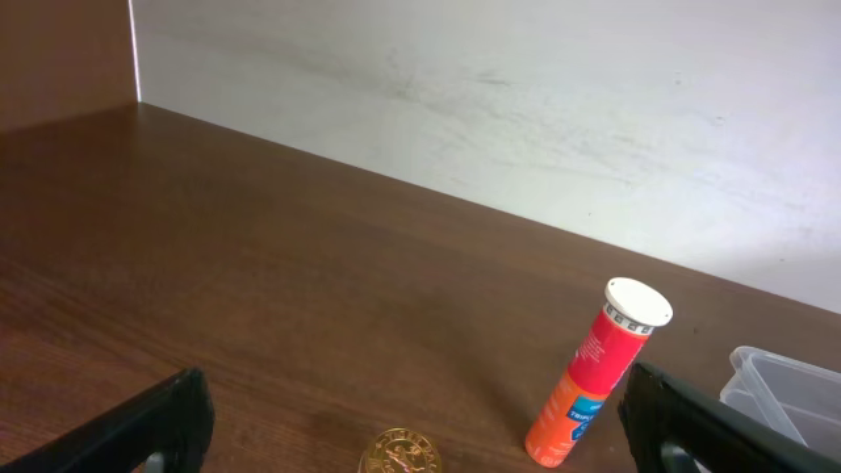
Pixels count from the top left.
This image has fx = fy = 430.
lateral move to align with the container @ 802,385 (cm) = right 25
the white cap horizontal side vs hand = right
fingertips to the container @ 802,385 along approach axis (cm) = 13
end effector to the white cap axial (cm) = 11
